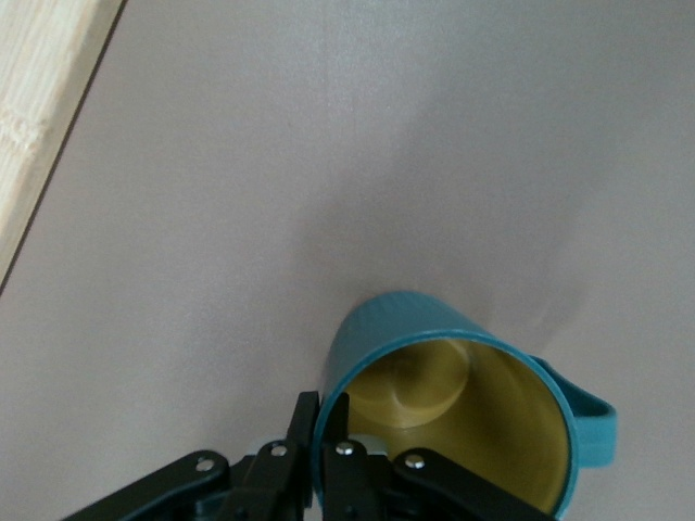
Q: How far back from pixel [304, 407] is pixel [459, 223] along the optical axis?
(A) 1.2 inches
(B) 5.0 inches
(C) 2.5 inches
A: (C)
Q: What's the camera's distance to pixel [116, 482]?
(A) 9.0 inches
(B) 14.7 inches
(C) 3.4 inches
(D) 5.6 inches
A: (A)
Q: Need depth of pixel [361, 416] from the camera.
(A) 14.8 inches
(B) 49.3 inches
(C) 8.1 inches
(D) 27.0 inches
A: (C)
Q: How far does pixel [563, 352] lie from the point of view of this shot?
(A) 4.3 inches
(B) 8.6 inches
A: (B)
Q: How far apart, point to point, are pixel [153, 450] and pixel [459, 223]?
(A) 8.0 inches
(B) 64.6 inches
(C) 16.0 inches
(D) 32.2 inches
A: (A)
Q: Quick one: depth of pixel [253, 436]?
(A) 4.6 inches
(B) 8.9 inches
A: (B)
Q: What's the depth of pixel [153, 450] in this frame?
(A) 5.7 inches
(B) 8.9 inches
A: (B)
